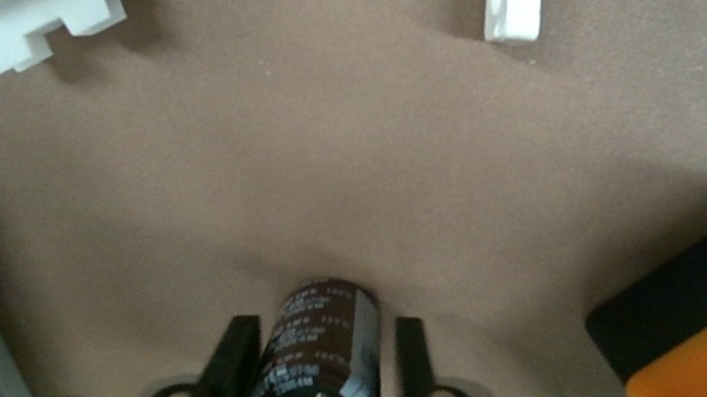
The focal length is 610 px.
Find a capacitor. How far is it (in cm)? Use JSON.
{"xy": [313, 389], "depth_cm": 12.3}
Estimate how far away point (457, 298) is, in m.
0.17
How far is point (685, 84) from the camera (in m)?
0.15
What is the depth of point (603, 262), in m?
0.16
